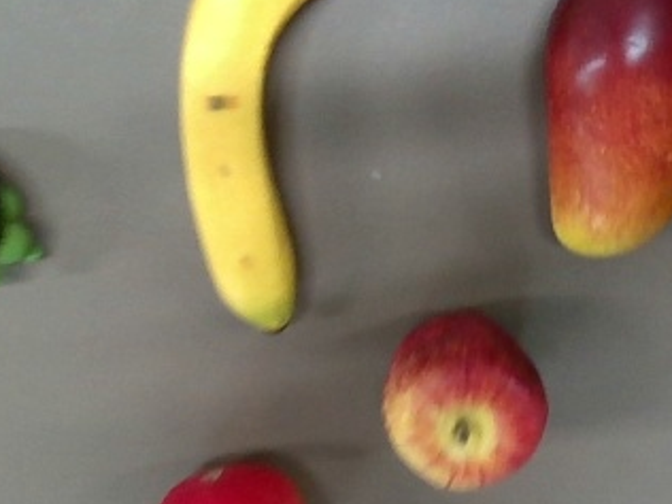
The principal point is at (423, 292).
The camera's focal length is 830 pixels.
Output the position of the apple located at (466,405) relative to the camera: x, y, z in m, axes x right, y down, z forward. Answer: (0.017, 0.045, 0.331)
